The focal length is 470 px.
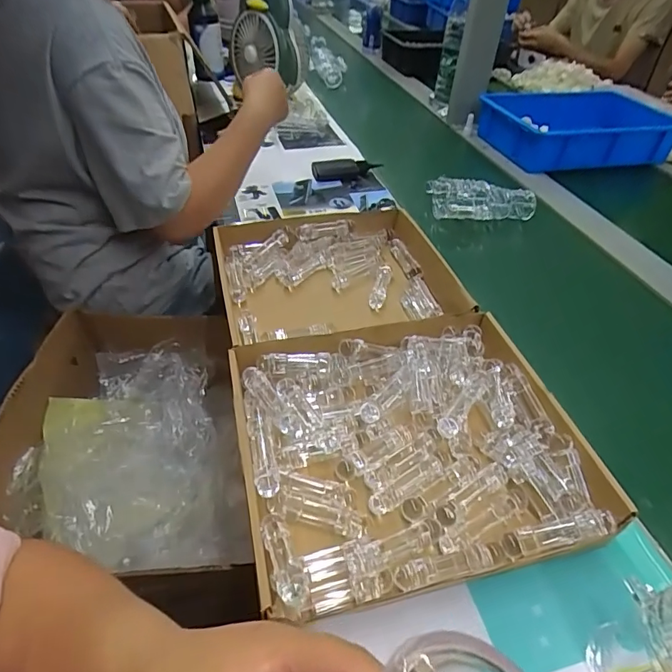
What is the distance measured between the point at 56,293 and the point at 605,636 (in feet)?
2.884

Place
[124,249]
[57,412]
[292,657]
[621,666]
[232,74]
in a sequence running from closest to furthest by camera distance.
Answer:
1. [292,657]
2. [621,666]
3. [57,412]
4. [124,249]
5. [232,74]

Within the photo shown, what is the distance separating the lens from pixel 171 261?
2.794 ft

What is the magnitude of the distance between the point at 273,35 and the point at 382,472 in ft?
3.968

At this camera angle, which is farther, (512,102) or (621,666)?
(512,102)

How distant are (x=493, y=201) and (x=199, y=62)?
921 mm

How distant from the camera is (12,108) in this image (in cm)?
65.9

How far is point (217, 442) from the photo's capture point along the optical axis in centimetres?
75.6

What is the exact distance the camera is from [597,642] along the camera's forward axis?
37.3cm

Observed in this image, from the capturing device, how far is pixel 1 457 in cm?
60.1

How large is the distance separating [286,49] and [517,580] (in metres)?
1.292

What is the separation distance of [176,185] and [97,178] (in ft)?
0.388

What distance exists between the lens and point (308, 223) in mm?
716

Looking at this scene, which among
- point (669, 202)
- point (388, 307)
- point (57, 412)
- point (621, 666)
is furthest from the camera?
point (669, 202)

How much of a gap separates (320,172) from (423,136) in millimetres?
513

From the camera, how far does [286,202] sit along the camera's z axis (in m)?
0.898

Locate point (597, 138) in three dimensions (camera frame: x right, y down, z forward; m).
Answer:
(0.578, -0.435, 1.040)

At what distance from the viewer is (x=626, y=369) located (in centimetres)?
82.7

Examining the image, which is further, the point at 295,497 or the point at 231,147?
the point at 231,147

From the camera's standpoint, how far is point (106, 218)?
732 millimetres

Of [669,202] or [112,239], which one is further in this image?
[669,202]

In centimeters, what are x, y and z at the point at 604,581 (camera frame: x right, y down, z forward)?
(23.0, 21.0, 40.3)

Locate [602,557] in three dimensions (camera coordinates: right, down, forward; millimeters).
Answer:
(235, 196, 417)
